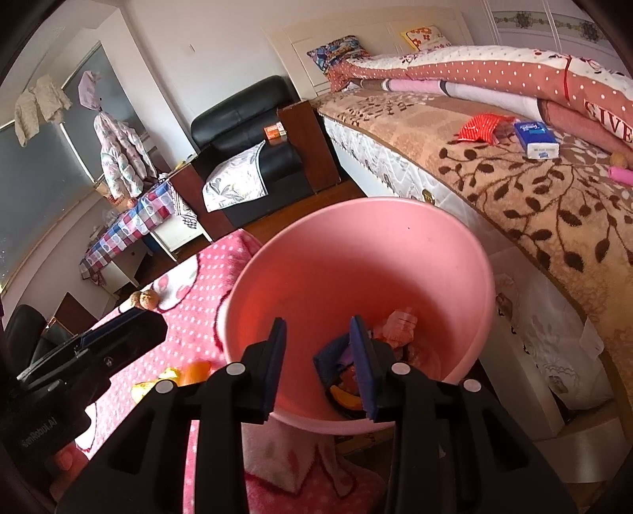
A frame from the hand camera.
Does the pink bin at <356, 205> fall at a range of less than 400 mm from the camera? Answer: yes
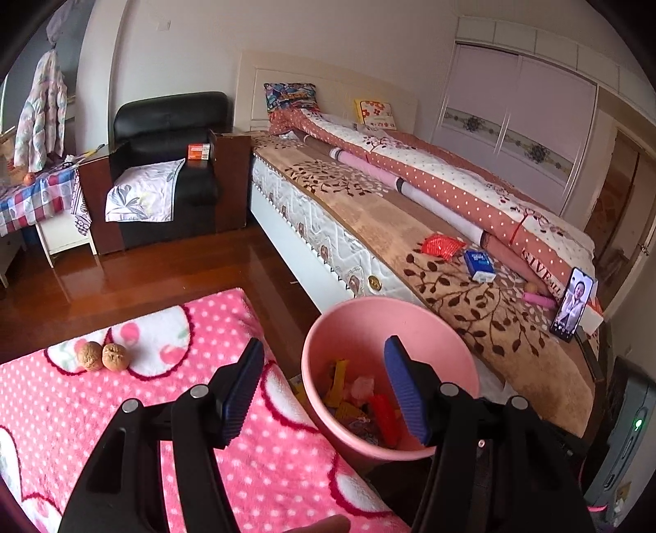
Does the red wrapper at <443, 247> fall at a range of less than 200 mm from the camera? Answer: no
